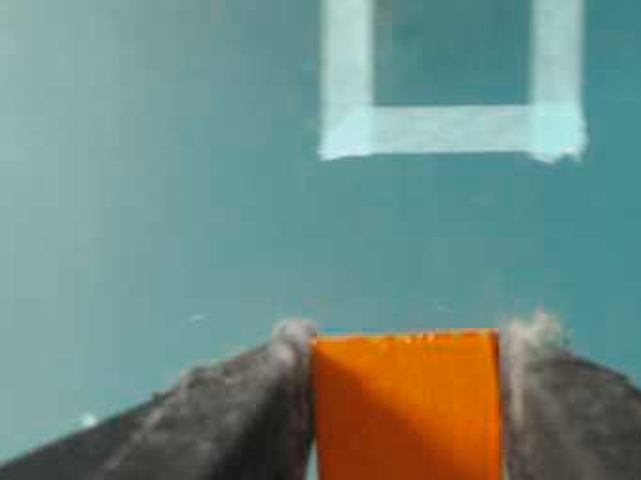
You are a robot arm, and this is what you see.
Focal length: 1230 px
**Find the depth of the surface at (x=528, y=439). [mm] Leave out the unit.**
137

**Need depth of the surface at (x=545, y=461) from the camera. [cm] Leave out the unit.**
12.8

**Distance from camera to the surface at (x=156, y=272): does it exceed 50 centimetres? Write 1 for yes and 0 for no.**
0

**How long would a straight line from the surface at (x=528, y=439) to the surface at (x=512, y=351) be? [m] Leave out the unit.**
0.012

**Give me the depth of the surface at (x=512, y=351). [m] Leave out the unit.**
0.145

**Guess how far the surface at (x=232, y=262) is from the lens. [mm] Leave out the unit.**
314

